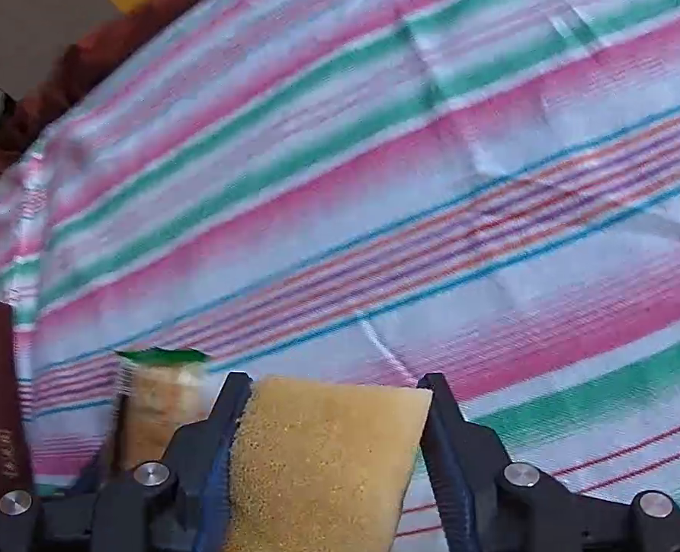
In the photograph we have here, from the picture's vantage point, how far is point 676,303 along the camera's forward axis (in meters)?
0.121

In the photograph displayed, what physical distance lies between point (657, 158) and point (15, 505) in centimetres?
20.6

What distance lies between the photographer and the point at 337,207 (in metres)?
0.195

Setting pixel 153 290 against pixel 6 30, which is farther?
pixel 6 30

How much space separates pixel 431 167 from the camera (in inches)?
7.08

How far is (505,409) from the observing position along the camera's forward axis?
0.140 meters

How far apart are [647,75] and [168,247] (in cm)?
24.2

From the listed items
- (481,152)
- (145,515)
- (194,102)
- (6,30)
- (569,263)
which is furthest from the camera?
(6,30)

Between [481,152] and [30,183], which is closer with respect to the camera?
[481,152]

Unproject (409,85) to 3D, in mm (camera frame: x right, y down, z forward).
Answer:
(32, -86, 197)

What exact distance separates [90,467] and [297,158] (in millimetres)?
180

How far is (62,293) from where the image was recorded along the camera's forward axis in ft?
0.915

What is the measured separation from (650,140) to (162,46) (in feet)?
1.118

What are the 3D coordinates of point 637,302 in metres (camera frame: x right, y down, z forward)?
(0.095, 0.009, 0.128)

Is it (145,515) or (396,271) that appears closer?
(145,515)

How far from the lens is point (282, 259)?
0.201 m

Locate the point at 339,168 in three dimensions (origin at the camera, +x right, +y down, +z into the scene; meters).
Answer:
(0.000, -0.047, 0.201)

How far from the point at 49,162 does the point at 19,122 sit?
220 mm

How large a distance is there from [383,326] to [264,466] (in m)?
0.084

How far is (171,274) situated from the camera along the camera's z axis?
232mm

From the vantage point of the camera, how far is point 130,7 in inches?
29.11

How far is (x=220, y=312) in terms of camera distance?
208mm

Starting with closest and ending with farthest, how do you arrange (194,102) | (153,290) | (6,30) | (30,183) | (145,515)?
1. (145,515)
2. (153,290)
3. (194,102)
4. (30,183)
5. (6,30)
